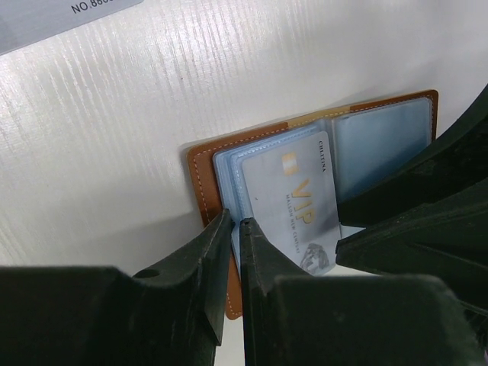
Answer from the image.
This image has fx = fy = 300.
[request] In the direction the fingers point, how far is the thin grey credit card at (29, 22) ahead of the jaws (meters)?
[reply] 0.031 m
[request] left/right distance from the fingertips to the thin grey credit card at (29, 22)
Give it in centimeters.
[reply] 7.1 cm left
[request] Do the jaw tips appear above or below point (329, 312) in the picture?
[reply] above
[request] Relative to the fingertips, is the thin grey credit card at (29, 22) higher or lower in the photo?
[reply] higher
